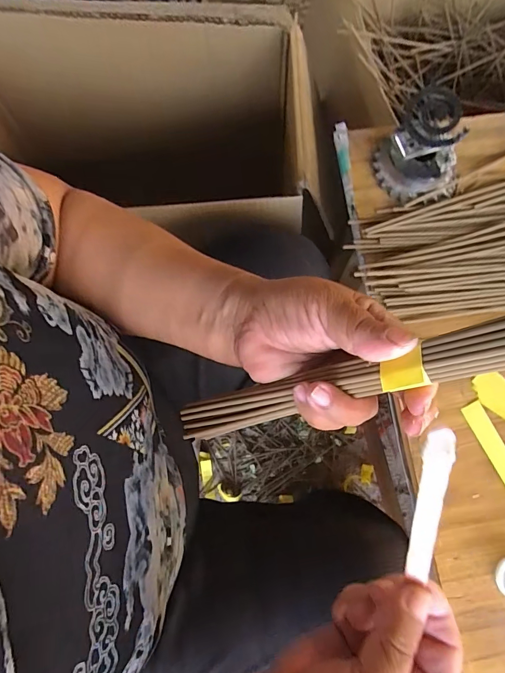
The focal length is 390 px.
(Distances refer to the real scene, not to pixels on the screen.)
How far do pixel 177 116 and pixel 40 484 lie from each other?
2.380ft

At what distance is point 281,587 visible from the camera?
1.046 ft

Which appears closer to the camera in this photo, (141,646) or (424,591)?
(424,591)

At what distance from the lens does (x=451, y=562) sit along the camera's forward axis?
1.017 ft

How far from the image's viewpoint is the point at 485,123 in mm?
464

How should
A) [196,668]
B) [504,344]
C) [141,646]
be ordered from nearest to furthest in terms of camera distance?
[141,646], [196,668], [504,344]

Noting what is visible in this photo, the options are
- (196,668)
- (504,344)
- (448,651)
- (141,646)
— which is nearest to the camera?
(448,651)

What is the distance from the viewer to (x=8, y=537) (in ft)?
0.529

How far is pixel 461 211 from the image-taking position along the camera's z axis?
422 millimetres

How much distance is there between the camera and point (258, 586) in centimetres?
32.3

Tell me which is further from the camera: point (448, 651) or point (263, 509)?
point (263, 509)

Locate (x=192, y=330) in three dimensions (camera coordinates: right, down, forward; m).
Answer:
(-0.036, 0.002, 0.260)

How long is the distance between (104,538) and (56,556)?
0.027 meters

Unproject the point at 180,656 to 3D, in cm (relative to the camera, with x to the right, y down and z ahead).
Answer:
(-6.2, 28.4, 29.8)

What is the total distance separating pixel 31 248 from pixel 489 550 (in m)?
0.436

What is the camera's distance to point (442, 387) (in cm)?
36.9

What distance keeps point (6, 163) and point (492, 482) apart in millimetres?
451

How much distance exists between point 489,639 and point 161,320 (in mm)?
389

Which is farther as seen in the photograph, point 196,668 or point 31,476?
point 196,668

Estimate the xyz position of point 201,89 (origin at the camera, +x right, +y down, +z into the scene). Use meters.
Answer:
(-0.068, -0.362, 0.696)

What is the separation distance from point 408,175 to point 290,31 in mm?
212

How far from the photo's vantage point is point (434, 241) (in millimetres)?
412

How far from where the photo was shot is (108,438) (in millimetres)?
219
